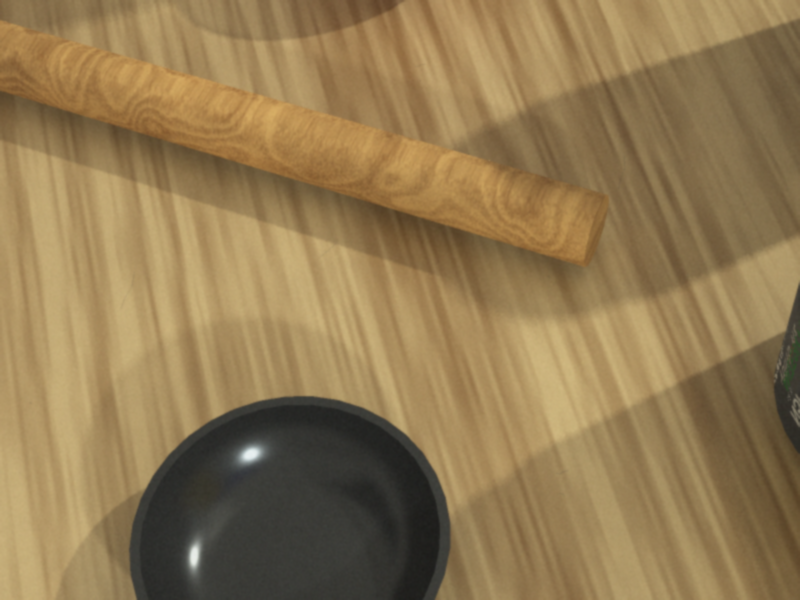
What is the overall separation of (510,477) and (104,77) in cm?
20.2

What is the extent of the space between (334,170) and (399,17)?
92 mm

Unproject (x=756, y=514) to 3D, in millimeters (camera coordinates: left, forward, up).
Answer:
(-106, 454, -64)

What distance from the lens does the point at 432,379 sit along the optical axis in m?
0.487

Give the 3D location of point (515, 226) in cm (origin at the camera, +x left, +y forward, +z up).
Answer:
(-3.7, 49.5, 2.4)

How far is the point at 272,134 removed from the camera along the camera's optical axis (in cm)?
51.6

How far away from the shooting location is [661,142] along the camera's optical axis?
53.4 cm

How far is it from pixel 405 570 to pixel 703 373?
0.381 feet

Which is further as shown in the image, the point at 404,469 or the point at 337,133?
the point at 337,133

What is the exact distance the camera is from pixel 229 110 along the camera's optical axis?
1.710 feet

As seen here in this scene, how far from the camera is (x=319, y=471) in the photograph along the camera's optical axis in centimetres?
46.4

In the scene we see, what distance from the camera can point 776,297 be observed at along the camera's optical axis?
1.626ft

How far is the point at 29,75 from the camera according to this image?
54.2cm

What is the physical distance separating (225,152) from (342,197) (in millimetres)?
43

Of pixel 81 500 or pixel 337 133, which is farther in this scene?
pixel 337 133

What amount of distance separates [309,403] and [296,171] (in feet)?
0.316

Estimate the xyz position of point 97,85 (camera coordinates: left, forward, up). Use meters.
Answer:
(0.106, 0.534, 0.075)

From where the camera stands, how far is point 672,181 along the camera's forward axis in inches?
20.64

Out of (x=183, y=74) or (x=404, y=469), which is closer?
(x=404, y=469)

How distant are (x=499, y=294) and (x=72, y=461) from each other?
0.147 m

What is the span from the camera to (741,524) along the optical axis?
0.452 m
